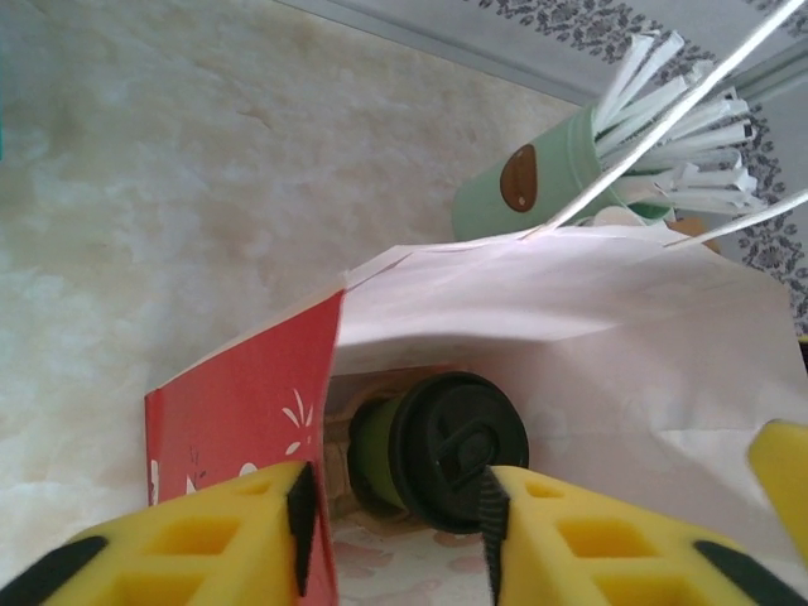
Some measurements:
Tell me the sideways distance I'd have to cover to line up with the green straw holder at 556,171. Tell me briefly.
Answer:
Probably 11.6 cm right.
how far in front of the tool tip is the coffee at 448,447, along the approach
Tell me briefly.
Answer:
The coffee at 448,447: 13.3 cm.
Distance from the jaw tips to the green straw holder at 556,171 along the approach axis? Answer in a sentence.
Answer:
That'd be 30.6 cm.
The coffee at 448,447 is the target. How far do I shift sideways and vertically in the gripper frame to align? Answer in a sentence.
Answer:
It's 2.6 cm right and 10.9 cm down.
